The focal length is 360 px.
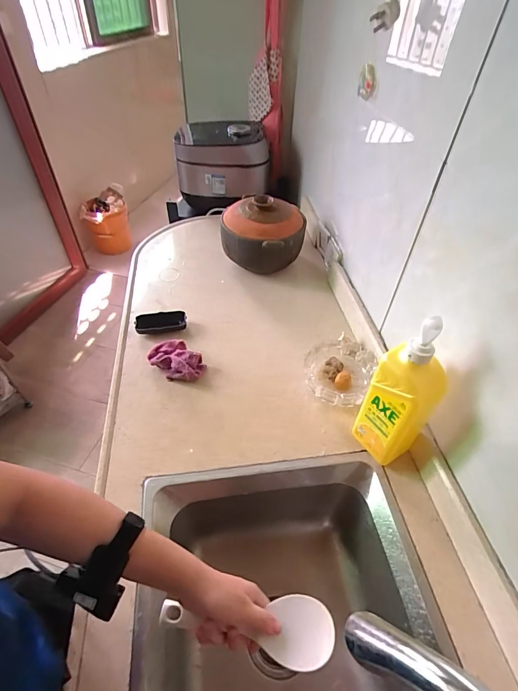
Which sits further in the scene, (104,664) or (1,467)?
(104,664)

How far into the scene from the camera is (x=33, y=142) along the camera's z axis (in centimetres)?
164.8

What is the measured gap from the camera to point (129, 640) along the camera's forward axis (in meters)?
0.456

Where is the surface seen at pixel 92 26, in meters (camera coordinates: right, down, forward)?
(-0.954, -1.830, 2.094)

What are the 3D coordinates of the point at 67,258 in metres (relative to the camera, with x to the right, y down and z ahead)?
(-1.120, -0.506, 2.129)

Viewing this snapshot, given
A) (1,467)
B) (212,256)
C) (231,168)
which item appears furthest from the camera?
(231,168)

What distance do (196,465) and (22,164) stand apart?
6.140ft

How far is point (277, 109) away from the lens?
1182 millimetres

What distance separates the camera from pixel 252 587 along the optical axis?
1.409 ft

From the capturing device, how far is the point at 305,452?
0.637 meters

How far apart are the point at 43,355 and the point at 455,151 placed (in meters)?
1.913

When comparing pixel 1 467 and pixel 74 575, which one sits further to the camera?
pixel 74 575

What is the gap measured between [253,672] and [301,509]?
25.7 cm

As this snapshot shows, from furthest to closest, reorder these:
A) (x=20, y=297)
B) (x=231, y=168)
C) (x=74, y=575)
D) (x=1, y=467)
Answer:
(x=20, y=297) > (x=231, y=168) > (x=74, y=575) > (x=1, y=467)

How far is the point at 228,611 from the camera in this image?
39.2cm

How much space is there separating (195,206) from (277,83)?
0.444m

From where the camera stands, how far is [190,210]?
1343 mm

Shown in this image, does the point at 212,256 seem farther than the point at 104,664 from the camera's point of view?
Yes

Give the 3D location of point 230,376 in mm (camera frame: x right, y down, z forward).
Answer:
(-59, 63, 743)

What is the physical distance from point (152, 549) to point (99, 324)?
1.694 metres

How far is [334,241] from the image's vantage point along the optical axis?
3.109ft

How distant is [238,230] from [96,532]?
71.1 cm

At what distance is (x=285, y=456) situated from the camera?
2.068 ft
